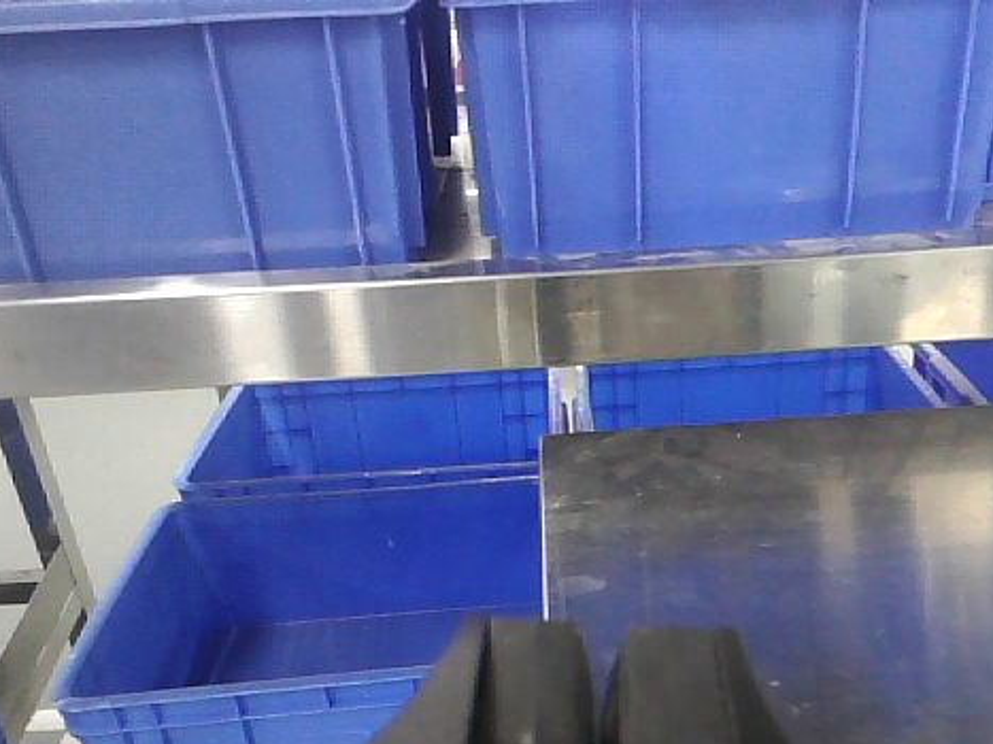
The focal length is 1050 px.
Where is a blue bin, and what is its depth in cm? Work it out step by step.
Position in the image: (645, 126)
Edge pixels: (473, 127), (991, 127)
Apparent size = 991 - 473 = 518 px
Real size: about 31.6 cm
Depth = focal length * real size / apparent size = 1050 * 31.6 / 518 = 64.1 cm
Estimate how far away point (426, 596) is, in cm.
120.5
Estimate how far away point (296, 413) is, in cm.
147.9
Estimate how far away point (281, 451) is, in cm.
149.8
